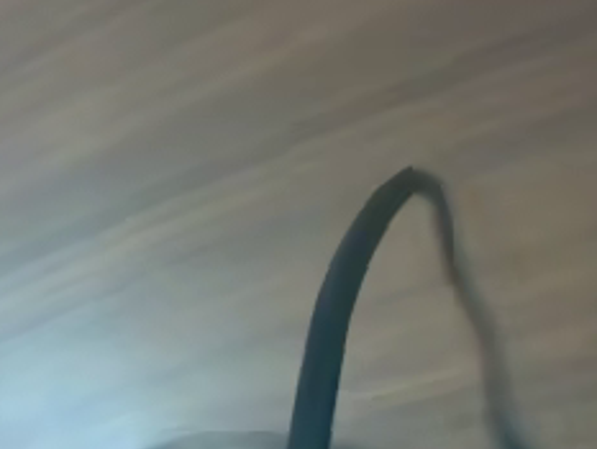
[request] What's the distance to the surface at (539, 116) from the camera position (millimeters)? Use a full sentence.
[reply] In this image, the depth of the surface at (539, 116) is roughly 419 mm.
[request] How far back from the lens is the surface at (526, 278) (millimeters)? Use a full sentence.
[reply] The camera is separated from the surface at (526, 278) by 401 mm.
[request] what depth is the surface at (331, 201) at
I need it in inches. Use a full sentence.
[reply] Seen from the camera, the surface at (331, 201) lies at a depth of 17.7 in.
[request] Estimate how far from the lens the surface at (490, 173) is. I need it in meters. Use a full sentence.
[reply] The surface at (490, 173) has a depth from the camera of 0.421 m.
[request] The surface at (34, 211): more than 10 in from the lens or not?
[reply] Yep.
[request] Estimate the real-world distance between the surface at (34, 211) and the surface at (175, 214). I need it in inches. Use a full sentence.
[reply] The distance of the surface at (34, 211) from the surface at (175, 214) is about 4.1 in.
